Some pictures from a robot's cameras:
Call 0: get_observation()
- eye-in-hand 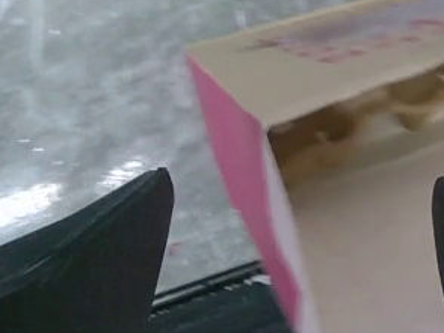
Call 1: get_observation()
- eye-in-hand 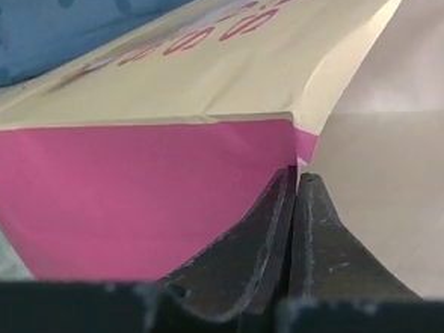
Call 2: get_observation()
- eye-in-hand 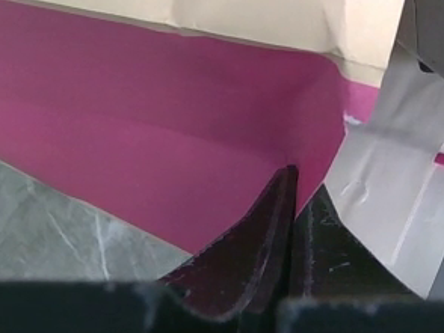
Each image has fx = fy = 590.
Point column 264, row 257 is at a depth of 9.3 centimetres.
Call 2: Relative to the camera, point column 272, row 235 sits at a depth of 10.2 centimetres.
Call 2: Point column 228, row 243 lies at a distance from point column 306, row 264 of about 1.5 centimetres.
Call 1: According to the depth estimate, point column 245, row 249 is 9.6 centimetres from the camera.
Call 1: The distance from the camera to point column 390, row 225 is 25.9 centimetres.
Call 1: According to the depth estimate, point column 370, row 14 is 14.5 centimetres from the camera.
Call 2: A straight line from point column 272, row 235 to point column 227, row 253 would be 1.1 centimetres long.
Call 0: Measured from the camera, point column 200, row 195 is 45.8 centimetres away.
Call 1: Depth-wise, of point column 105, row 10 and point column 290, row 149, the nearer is point column 290, row 149.
